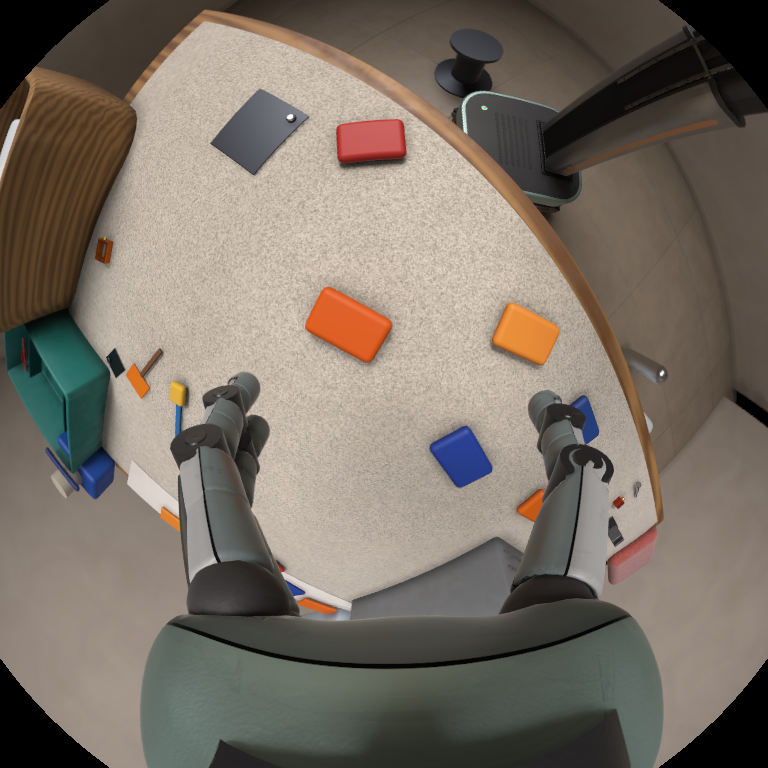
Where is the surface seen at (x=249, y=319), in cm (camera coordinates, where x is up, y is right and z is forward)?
(10.8, -22.4, 43.0)

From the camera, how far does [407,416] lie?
1.615 feet

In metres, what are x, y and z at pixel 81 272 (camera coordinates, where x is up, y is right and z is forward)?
(0.278, -0.755, 0.376)

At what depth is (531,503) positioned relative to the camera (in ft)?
1.810

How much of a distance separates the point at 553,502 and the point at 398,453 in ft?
1.557

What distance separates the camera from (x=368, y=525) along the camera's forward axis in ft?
2.028

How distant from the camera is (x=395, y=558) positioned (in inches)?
26.68

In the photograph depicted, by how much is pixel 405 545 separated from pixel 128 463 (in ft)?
2.856

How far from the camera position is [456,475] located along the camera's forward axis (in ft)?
1.687

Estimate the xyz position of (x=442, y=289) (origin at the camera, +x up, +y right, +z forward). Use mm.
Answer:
(141, 87, 403)

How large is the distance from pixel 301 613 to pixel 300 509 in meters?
1.825

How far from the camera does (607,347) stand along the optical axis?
16.86 inches

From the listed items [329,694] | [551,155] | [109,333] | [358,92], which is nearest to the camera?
[329,694]

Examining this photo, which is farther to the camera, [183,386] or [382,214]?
[183,386]

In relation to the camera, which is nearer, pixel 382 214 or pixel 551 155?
pixel 382 214

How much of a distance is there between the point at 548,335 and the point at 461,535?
518 mm

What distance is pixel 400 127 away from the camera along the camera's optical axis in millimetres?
287

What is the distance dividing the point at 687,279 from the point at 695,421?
4.148 ft

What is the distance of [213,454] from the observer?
0.063 m

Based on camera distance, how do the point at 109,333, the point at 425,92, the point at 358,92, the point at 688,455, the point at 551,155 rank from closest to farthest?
the point at 358,92 → the point at 109,333 → the point at 551,155 → the point at 425,92 → the point at 688,455

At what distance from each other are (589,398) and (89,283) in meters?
1.160

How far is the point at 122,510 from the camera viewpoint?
115.9 centimetres

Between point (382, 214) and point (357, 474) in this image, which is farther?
point (357, 474)
